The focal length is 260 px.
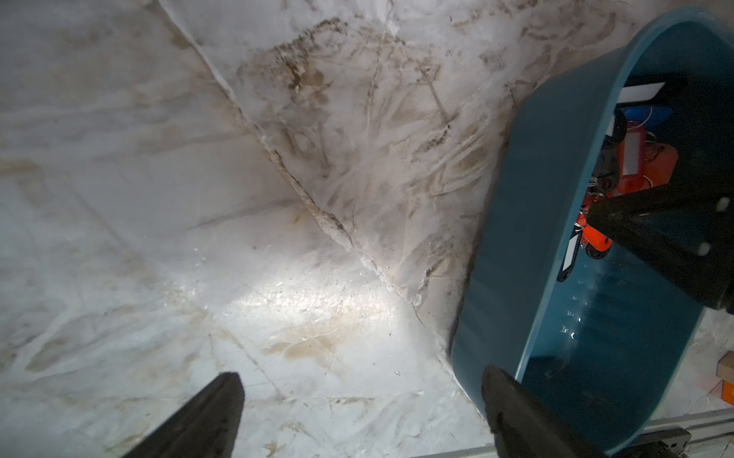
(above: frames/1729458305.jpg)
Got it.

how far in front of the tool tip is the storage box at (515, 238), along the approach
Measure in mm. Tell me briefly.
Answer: Still 70mm.
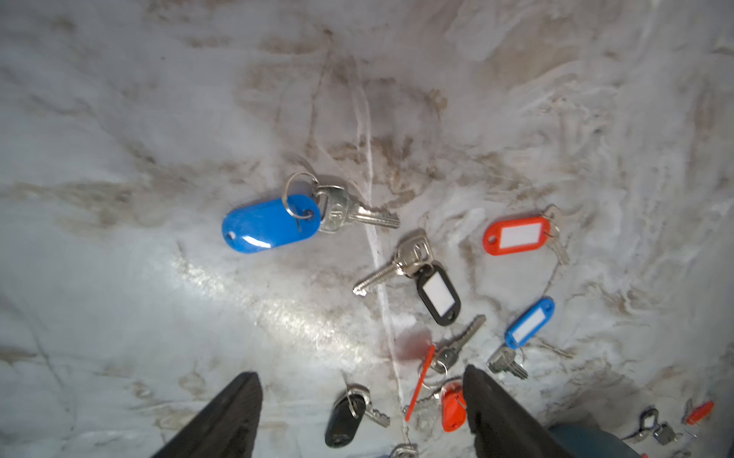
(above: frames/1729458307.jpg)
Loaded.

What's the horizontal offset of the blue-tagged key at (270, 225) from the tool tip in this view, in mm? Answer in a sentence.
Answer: That's 44mm left.
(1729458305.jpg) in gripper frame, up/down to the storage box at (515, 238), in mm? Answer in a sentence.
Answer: Go 20mm up.
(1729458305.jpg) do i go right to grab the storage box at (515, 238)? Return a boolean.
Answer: True
